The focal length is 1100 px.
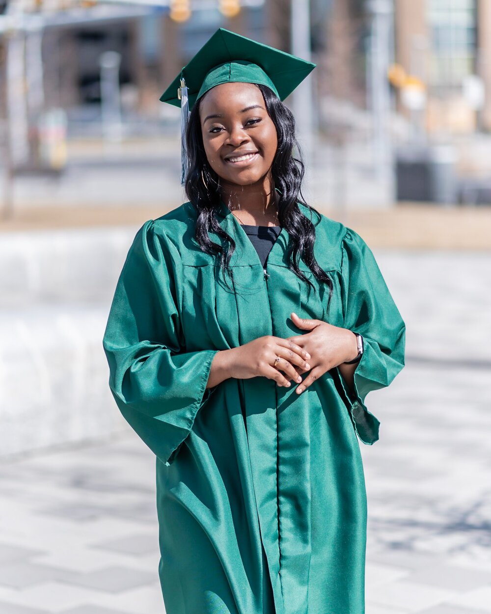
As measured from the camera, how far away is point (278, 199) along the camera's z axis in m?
2.76

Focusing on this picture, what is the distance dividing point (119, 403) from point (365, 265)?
2.28 ft

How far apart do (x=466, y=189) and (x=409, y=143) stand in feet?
91.8

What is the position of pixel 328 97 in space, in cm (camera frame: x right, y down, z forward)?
(359, -901, 4750)

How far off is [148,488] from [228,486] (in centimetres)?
343

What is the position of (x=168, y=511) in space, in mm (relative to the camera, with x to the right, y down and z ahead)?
(-186, 493, 2654)

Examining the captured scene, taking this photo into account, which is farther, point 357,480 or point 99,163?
point 99,163

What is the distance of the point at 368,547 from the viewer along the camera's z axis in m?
4.96

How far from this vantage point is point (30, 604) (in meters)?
4.29

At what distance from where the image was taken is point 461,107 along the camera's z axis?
243 ft

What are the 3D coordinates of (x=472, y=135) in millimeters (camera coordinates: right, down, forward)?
(14182, -10717, 68812)

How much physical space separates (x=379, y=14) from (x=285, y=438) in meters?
39.5

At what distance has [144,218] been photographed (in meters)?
23.9

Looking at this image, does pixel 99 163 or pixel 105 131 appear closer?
pixel 99 163

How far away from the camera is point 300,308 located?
8.66 ft

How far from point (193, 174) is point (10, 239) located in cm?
906

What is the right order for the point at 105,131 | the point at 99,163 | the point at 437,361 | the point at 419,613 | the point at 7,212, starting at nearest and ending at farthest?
1. the point at 419,613
2. the point at 437,361
3. the point at 7,212
4. the point at 99,163
5. the point at 105,131

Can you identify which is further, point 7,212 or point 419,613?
point 7,212

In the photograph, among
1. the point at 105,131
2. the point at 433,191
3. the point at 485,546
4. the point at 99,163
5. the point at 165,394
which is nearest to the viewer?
the point at 165,394

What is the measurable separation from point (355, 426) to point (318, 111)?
5108 centimetres

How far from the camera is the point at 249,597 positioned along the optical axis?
2.52 metres

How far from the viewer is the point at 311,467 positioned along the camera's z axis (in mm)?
2631

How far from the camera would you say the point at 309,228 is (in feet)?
8.80
